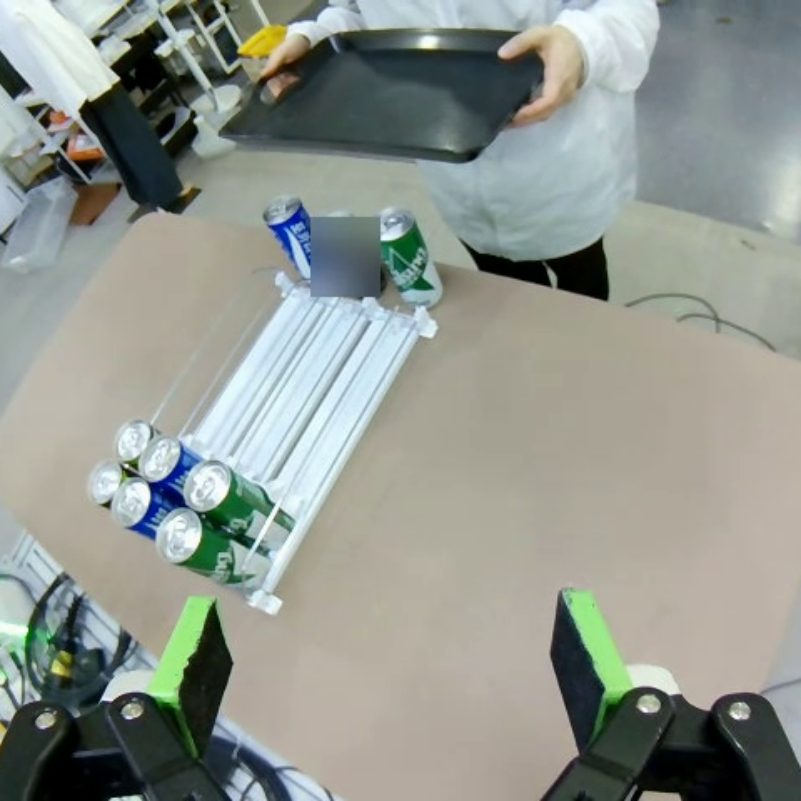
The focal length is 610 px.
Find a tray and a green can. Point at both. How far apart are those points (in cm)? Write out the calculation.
Tray: pixel (429, 95), depth: about 61.2 cm
Green can: pixel (408, 259), depth: about 65.7 cm
Gap in the image plane: about 18.4 cm
Depth gap = 65.7 - 61.2 = 4.5 cm
Total distance = sqrt(gap in the image plane^2 + depth gap^2) = sqrt(18.4^2 + 4.5^2) = 18.9 cm
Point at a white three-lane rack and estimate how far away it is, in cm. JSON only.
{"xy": [286, 416], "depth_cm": 71.6}
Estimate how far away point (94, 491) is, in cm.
60.5
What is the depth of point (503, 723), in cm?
49.4
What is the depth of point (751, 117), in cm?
187.1
